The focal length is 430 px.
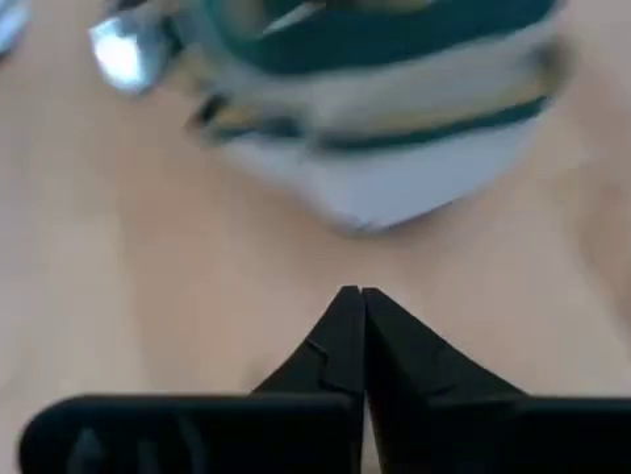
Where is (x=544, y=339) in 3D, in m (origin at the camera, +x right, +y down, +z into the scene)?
(0.115, 0.051, 0.212)

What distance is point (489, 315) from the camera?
0.714ft

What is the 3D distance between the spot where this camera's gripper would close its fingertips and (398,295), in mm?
120

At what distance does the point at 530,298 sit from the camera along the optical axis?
220 millimetres

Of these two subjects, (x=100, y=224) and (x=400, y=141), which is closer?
(x=400, y=141)

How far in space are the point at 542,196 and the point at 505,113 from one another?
0.375 ft

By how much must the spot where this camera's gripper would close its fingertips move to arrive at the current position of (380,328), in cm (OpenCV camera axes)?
(0.0, 0.0, -2.7)

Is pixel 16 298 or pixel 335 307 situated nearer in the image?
pixel 335 307

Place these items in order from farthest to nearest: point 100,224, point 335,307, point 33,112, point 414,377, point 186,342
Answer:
1. point 33,112
2. point 100,224
3. point 186,342
4. point 335,307
5. point 414,377

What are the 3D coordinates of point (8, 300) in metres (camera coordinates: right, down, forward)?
(-0.165, 0.034, 0.232)

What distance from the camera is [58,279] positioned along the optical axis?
0.235m

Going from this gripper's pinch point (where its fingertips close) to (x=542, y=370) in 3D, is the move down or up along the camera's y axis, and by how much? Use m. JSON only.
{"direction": "down", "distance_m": 0.047}

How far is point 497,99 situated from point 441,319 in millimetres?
116

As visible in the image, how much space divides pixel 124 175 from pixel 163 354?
0.112 m

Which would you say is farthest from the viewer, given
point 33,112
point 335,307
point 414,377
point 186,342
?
point 33,112

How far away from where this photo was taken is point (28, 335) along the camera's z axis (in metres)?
0.224

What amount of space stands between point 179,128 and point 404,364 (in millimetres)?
242

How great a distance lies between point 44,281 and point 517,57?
0.249m

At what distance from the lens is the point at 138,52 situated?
29.6 centimetres

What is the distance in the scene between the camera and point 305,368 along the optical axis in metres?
0.066

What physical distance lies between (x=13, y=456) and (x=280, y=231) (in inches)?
6.54

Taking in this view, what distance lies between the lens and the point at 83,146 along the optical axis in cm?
26.8

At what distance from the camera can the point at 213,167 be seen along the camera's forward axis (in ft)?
0.847

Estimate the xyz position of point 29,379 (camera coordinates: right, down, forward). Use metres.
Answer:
(-0.143, 0.071, 0.215)

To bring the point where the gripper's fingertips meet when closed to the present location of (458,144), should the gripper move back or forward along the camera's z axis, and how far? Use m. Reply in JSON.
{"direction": "forward", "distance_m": 0.047}

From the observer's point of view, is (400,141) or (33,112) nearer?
(400,141)

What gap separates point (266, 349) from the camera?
216mm
